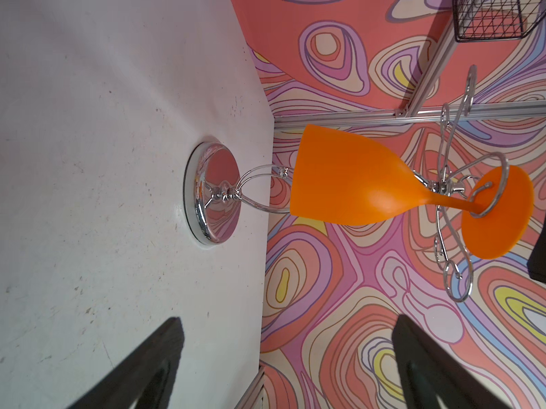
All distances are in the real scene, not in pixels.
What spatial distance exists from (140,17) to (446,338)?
2.751 feet

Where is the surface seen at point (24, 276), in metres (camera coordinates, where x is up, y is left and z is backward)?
(-0.042, 0.152, -0.149)

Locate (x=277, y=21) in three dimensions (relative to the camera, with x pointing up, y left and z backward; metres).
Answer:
(0.380, -0.011, -0.505)

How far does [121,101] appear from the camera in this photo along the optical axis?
0.697 feet

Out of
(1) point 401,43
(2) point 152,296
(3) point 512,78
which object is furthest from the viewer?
(3) point 512,78

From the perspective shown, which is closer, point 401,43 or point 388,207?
point 388,207

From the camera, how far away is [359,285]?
653 millimetres

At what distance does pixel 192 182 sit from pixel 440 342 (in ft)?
2.311

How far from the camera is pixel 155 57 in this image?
252mm

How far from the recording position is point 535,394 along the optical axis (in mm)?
510

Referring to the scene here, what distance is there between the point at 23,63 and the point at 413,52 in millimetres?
699

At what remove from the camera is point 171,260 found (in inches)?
10.93

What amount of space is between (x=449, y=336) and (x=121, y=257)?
747 mm

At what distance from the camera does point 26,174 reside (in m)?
0.148

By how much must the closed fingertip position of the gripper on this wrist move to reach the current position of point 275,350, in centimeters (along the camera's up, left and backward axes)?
(-34.8, -0.4, -57.9)

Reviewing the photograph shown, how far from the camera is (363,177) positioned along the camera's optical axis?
0.177 meters

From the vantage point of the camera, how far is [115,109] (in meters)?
0.207

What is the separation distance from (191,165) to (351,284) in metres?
0.555

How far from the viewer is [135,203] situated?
0.747 feet

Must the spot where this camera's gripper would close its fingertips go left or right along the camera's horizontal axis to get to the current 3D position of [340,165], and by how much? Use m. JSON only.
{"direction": "right", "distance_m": 0.049}

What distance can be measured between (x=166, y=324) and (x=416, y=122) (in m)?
0.871

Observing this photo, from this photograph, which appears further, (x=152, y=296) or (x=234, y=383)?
(x=234, y=383)

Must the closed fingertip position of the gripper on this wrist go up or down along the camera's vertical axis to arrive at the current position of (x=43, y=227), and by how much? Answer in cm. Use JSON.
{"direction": "up", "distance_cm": 3.6}

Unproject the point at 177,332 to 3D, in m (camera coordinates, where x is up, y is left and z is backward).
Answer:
(-0.048, 0.038, -0.094)

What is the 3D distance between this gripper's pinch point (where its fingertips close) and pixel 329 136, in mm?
149

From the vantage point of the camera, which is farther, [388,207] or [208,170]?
[208,170]

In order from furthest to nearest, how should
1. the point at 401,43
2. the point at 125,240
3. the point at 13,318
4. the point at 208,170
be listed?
the point at 401,43
the point at 208,170
the point at 125,240
the point at 13,318
